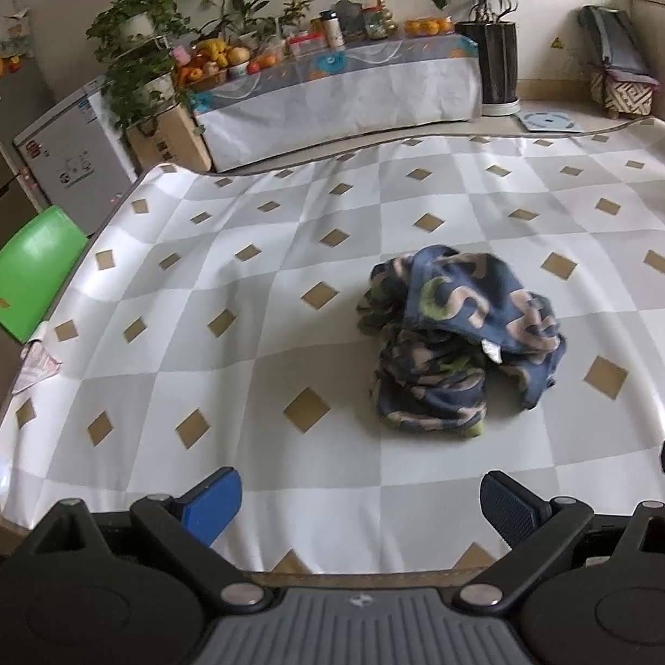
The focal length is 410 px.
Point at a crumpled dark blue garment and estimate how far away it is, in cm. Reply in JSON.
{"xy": [461, 339], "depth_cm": 39.8}
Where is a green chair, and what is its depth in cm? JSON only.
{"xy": [30, 273], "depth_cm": 58.9}
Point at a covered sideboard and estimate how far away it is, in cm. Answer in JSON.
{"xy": [346, 104], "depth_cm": 145.7}
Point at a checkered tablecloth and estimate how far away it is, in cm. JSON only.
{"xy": [248, 350], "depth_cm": 55.3}
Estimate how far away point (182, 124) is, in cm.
135.3
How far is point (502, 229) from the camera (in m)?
0.618
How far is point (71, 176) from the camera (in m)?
1.404
